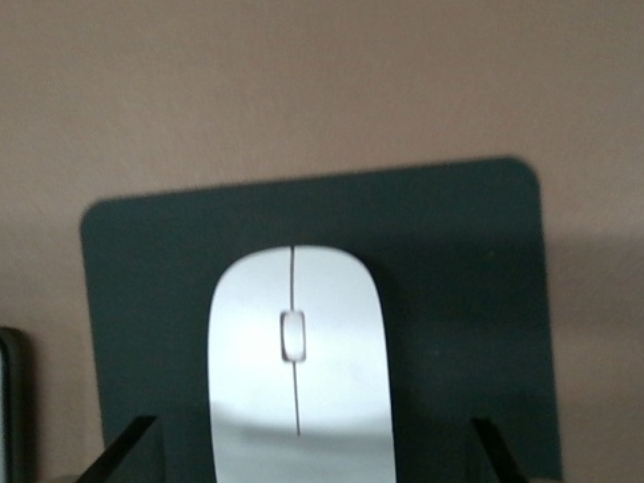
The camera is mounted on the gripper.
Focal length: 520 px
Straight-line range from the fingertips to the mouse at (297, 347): 3 cm.
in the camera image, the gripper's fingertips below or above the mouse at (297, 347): Below.
